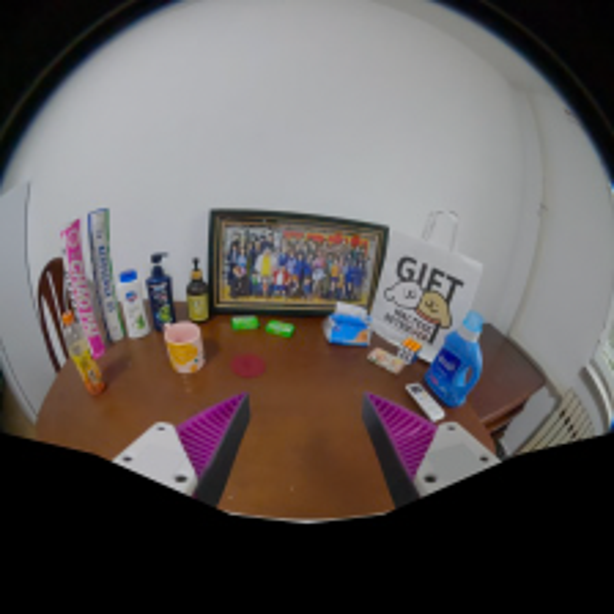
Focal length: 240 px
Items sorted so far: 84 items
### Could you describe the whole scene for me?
A brown wooden table stands against a plain white wall, with household items arranged around its far edge. A framed group photo stands at the back, with bottles and a mug to its left and a white paper bag and a blue jug to its right. My open gripper, with its purple ridged inner pads, reaches in from the near side.

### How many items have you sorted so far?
I have sorted 84 items so far.

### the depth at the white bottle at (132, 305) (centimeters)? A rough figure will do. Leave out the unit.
55

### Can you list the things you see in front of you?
I see several bottles, two tall boxes, a mug, a framed group photo, two small green packets, a red coaster, a blue and white tissue pack, a white gift bag, a remote-like white object and a blue jug on a wooden table.

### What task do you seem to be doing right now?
It isn't clear which task is under way, as my gripper is open and empty over a table of household items.

